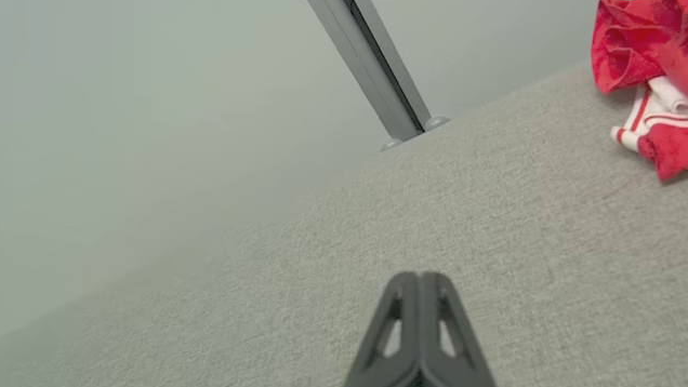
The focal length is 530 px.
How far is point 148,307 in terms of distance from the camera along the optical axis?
42.8 cm

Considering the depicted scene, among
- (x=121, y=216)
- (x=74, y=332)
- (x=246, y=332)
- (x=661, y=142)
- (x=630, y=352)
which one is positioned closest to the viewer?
(x=630, y=352)

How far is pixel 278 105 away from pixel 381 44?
6.17 inches

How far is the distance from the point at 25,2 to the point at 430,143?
552 millimetres

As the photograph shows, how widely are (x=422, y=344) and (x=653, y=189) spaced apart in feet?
0.66

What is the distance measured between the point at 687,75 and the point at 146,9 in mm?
613

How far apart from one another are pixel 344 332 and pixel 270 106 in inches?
19.95

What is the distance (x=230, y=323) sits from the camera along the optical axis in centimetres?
33.3

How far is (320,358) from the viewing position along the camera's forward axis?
261 millimetres

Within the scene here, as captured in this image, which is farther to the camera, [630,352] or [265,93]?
[265,93]

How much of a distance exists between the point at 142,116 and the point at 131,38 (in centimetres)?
10.3

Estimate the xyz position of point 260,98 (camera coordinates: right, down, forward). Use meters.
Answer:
(-0.105, -0.120, 0.725)

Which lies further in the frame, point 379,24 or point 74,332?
point 379,24

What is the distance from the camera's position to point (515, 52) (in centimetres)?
65.0

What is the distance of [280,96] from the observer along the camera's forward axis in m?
0.72

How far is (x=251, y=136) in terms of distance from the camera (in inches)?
29.82

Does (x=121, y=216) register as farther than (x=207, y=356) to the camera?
Yes

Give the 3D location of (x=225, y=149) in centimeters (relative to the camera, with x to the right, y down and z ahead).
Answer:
(-16.0, -5.9, 77.4)

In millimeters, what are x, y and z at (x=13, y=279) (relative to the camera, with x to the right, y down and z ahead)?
(-559, 150, 968)

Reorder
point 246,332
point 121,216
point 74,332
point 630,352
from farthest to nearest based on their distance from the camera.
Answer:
1. point 121,216
2. point 74,332
3. point 246,332
4. point 630,352

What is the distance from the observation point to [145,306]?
0.43 metres

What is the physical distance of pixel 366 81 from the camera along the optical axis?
698mm

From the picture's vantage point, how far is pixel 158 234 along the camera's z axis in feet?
2.86
